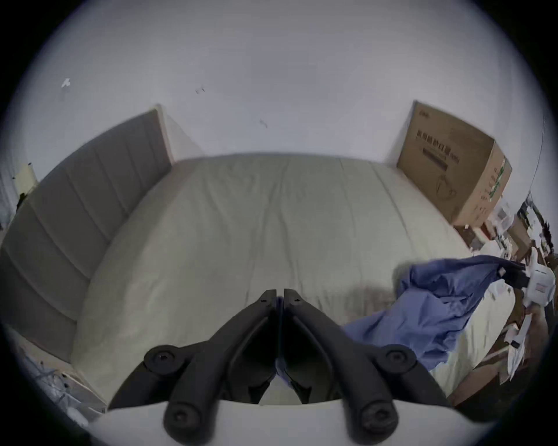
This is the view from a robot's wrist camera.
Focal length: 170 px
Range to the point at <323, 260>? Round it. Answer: It's 0.40 m away.
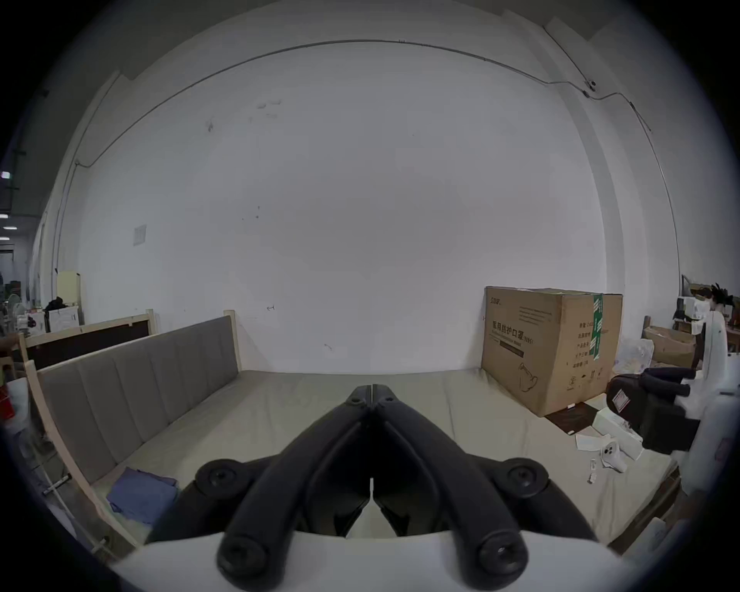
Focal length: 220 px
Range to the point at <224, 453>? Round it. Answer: It's 0.48 m away.
